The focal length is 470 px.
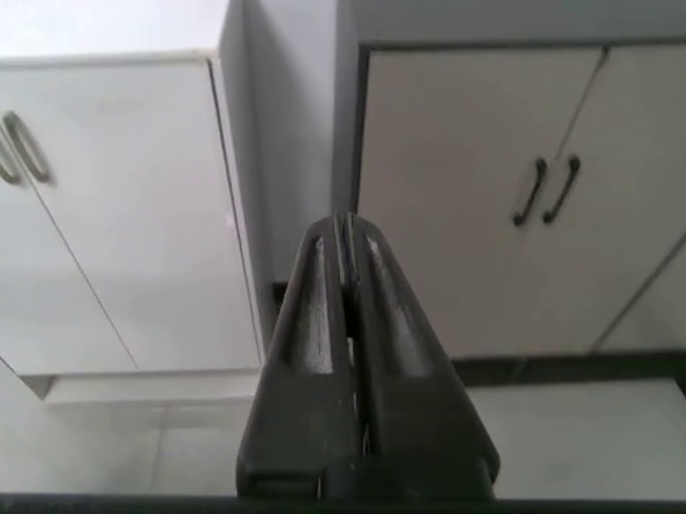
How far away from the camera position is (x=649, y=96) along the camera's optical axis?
701mm

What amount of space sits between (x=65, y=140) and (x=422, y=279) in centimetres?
69.7

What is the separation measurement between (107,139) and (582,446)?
1213mm

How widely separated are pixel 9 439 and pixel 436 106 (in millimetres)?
1158

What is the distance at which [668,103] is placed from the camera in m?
0.72

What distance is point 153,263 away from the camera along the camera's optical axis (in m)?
0.88

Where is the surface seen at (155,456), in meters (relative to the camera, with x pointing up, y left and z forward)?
(-0.460, 0.434, 1.054)

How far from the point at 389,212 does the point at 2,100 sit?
589 millimetres

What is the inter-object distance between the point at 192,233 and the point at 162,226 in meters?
0.05

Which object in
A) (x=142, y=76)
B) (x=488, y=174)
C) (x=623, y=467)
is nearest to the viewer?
(x=142, y=76)

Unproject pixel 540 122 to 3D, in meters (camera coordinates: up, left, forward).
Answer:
(0.199, -0.290, 0.711)

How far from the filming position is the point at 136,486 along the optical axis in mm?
1011

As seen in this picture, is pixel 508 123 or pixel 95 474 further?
pixel 95 474

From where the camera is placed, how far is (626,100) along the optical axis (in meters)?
0.70

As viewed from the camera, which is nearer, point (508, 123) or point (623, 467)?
point (508, 123)

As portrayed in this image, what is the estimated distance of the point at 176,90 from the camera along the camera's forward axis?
0.59m

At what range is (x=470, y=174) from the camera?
0.78 m

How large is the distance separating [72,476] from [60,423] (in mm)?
126

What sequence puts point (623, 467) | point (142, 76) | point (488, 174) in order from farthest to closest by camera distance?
point (623, 467), point (488, 174), point (142, 76)

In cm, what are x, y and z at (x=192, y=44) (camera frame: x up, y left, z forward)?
(26.0, 18.4, 56.0)

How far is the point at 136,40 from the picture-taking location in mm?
560

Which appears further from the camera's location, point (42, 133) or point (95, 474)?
point (95, 474)

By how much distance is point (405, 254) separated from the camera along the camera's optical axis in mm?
915
